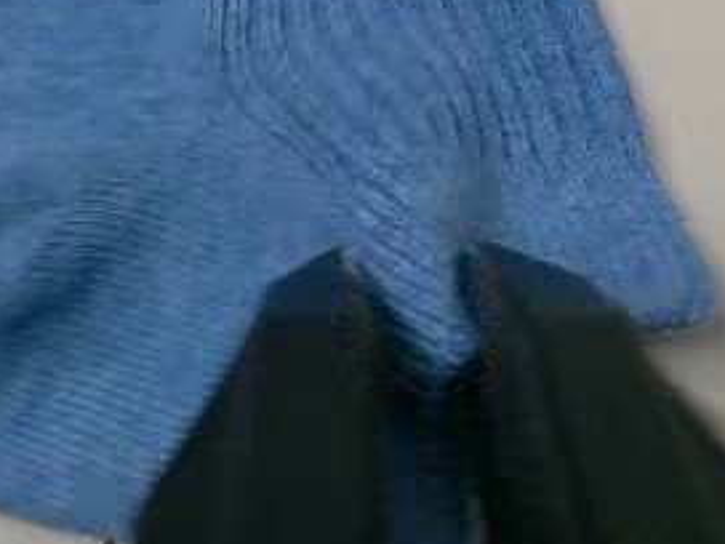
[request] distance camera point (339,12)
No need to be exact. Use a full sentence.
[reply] Relative to the camera, point (339,12) sits at a depth of 0.12 meters.
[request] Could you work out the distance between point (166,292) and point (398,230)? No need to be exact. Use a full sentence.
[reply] As the crow flies, point (166,292) to point (398,230) is 0.03 meters.
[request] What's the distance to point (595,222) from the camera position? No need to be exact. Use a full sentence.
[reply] The scene depth at point (595,222) is 0.10 meters.
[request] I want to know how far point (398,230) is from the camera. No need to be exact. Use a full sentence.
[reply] From the lens, point (398,230) is about 0.10 meters away.
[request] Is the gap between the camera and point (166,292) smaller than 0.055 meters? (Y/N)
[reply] N
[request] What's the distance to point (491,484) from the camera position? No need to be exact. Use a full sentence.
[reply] The estimated depth of point (491,484) from the camera is 0.09 meters.
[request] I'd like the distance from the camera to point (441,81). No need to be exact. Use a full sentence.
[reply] Point (441,81) has a depth from the camera of 0.11 meters.
